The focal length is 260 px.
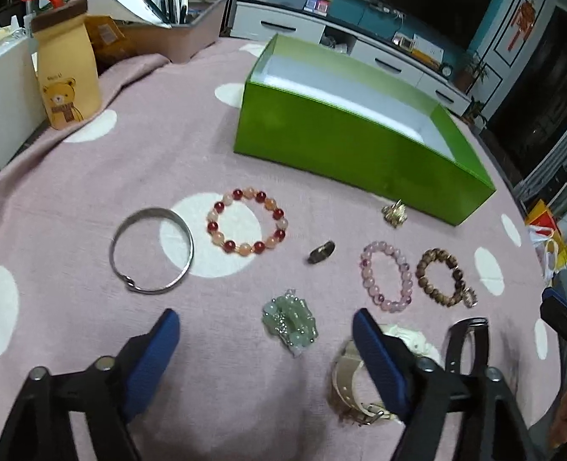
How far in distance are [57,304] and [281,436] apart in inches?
6.32

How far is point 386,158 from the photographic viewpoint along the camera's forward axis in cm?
21.1

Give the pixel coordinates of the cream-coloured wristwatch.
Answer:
(350, 379)

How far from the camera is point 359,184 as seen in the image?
0.242 m

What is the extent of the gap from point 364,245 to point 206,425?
17.5 centimetres

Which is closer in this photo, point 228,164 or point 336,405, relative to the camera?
point 336,405

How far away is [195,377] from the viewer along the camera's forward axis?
0.401ft

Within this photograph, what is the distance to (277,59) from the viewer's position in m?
0.316

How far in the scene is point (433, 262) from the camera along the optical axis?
0.739 ft

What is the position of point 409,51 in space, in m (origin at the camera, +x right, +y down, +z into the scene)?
(1.042, -1.450, 1.563)

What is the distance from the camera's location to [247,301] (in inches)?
6.19

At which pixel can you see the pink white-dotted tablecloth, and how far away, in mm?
(53, 193), 151 mm

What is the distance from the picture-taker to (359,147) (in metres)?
0.206

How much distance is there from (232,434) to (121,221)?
157 mm

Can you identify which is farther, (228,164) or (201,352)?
(228,164)

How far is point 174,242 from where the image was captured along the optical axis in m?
0.164

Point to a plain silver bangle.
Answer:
[153,251]

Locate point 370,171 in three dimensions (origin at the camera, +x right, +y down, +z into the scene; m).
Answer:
(0.081, -0.054, 0.227)

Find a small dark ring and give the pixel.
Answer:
[321,251]

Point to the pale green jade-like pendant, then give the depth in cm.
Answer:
(291,323), 14.9 cm

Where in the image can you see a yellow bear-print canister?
(66, 70)

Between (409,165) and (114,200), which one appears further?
(409,165)

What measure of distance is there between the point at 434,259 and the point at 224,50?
45.4cm
